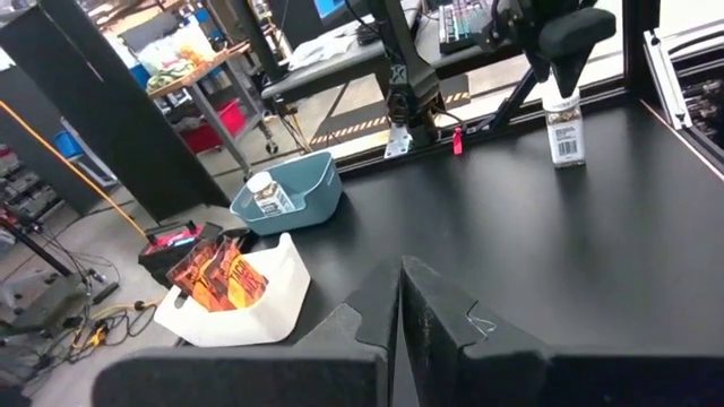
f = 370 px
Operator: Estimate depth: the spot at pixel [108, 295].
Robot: It's 279.9 cm away.
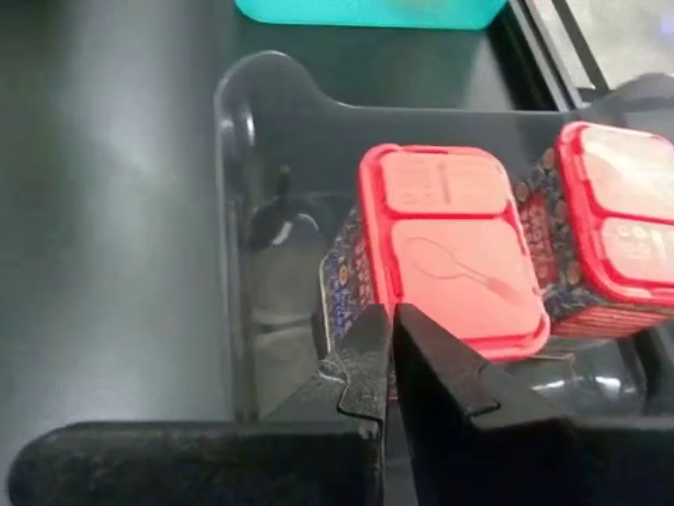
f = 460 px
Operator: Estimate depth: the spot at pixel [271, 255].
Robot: It's 20.8 cm away.
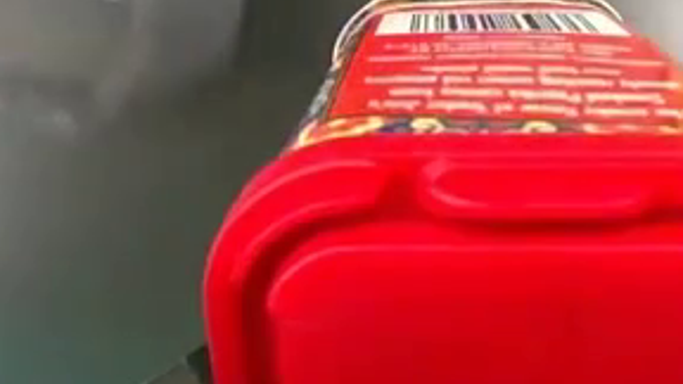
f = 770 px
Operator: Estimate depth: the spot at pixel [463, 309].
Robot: It's 5.2 cm away.
